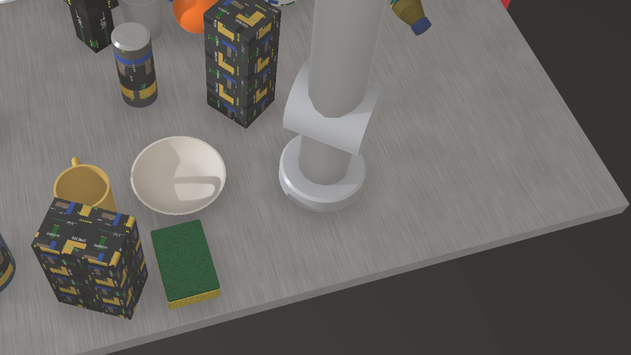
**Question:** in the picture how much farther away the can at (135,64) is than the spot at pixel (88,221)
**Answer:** 19.9 centimetres.

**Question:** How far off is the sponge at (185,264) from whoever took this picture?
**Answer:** 93.7 centimetres.

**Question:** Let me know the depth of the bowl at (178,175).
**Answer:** 103.9 centimetres.

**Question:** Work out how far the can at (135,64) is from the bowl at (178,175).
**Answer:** 16.6 centimetres.

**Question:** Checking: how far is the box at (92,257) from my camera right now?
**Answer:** 79.3 centimetres.

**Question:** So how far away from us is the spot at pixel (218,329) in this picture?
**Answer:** 184.8 centimetres.

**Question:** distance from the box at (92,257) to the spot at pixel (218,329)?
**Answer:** 109.6 centimetres.

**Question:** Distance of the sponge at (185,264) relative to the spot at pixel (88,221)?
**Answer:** 16.1 centimetres.

